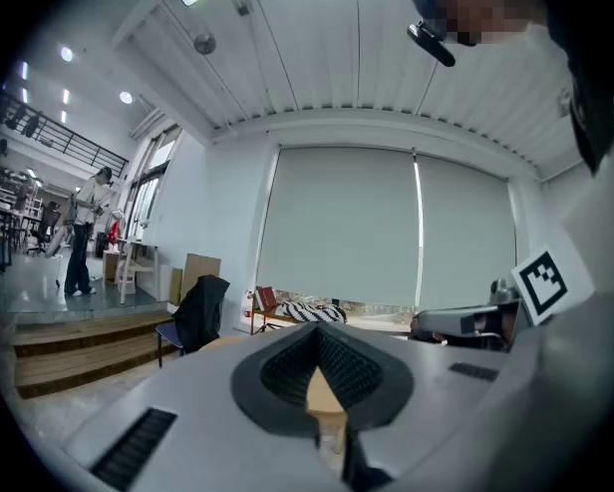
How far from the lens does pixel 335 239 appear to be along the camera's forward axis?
153.4 cm

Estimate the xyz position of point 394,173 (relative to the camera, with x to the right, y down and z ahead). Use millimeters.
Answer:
(990, -841, 1478)

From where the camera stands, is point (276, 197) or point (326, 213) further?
point (276, 197)

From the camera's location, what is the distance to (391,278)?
4.428ft

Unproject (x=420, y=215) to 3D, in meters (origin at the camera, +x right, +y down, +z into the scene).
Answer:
(1.205, -0.337, 1.360)

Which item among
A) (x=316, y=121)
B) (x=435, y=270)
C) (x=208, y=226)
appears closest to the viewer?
(x=435, y=270)

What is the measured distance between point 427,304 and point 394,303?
0.37 meters

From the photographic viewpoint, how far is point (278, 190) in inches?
69.78

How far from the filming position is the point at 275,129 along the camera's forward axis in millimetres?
1682

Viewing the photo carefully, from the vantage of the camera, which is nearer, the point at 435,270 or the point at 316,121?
the point at 435,270

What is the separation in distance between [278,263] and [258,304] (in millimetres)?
593

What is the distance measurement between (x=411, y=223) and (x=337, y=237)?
0.80 m

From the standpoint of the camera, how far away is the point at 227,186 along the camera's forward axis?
5.675 ft

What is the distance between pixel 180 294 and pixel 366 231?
2473 mm

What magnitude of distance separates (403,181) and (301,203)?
1.19 meters

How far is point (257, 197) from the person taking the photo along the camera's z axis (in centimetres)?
159.6

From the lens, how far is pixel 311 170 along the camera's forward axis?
1.71m

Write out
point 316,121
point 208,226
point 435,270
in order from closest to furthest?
point 435,270, point 316,121, point 208,226

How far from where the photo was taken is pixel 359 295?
139.7cm

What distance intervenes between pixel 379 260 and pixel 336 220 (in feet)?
2.00

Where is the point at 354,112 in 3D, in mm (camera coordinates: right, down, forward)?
(536, -1568, 1375)

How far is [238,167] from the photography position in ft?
5.71

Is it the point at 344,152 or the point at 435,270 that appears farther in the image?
the point at 344,152
